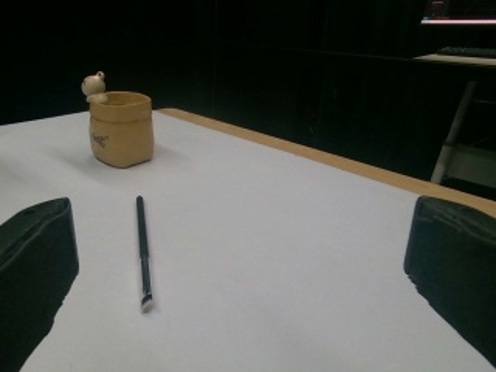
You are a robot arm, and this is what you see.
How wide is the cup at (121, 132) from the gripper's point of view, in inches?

About 2.9 in.

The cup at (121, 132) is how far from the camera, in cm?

About 39.0 cm.

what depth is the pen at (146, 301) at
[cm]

About 21.4 cm.

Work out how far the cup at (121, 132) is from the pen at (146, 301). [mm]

About 230 mm.

